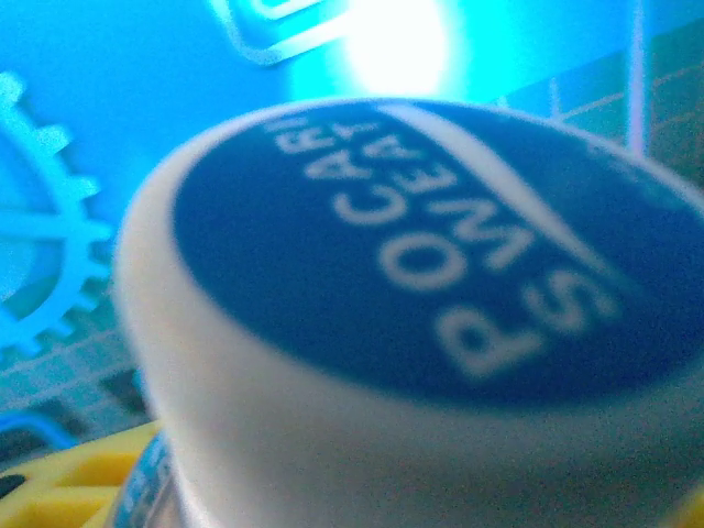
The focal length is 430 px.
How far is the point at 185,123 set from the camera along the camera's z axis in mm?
290

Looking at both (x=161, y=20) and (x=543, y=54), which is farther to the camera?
(x=543, y=54)

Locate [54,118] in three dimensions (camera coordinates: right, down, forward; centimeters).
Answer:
(-19.7, -9.9, 28.0)

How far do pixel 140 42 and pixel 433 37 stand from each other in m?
0.185

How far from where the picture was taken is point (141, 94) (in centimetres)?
27.8

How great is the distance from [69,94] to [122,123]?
3.4cm

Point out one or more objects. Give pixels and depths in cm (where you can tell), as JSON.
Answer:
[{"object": "Pocari Sweat bottle", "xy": [396, 286]}, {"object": "blue gear drawing", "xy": [33, 253], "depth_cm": 32.7}]

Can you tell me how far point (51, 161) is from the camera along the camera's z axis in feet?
0.962

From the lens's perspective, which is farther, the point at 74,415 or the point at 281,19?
the point at 74,415

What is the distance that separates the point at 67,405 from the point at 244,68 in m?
0.356

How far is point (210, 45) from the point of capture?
0.880 feet

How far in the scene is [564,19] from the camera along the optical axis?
0.919 feet

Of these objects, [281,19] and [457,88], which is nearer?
[281,19]

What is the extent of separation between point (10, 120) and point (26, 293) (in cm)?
13.9

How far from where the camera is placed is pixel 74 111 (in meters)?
0.279

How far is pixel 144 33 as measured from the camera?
261 millimetres

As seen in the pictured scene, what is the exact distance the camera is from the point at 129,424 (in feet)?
1.413

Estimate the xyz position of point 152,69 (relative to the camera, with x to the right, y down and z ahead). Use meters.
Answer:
(-0.128, -0.127, 0.272)
